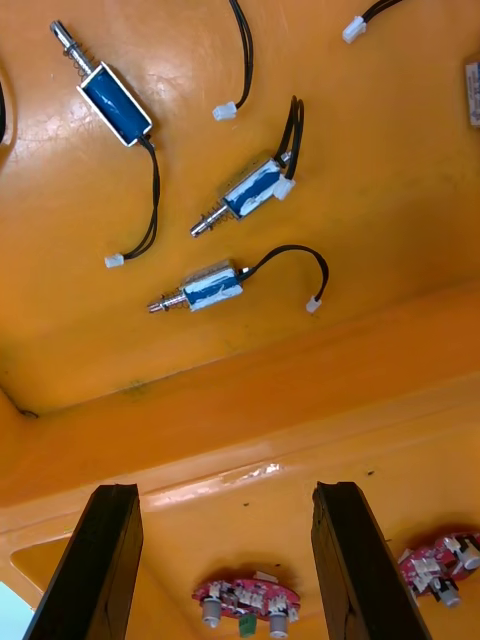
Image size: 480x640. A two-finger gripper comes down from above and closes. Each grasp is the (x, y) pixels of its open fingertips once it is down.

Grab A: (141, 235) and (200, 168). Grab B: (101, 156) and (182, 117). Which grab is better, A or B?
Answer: B

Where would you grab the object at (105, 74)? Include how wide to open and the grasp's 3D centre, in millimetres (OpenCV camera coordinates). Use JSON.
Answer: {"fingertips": [[76, 148], [181, 79]], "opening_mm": 56, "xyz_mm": [-46, -86, 172]}

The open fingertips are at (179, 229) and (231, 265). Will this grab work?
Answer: No

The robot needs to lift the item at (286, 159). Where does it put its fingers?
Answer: [[223, 156], [288, 217]]

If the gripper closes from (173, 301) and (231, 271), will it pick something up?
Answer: No

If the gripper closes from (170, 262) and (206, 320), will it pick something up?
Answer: Yes

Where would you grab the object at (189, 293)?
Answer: [[200, 249], [229, 310]]

